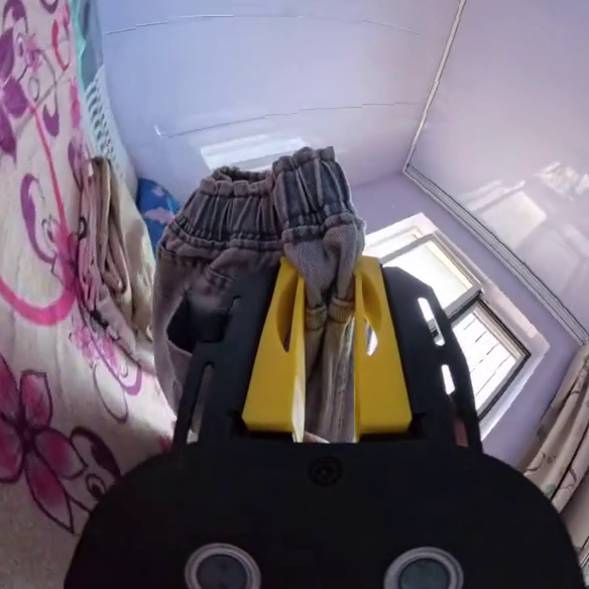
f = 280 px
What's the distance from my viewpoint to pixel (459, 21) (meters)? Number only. 1.20
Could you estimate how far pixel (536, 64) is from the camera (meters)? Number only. 0.96
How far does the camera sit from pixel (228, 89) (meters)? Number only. 1.19
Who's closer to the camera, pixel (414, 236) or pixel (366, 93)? pixel (366, 93)
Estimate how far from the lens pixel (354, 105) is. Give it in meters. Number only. 1.61
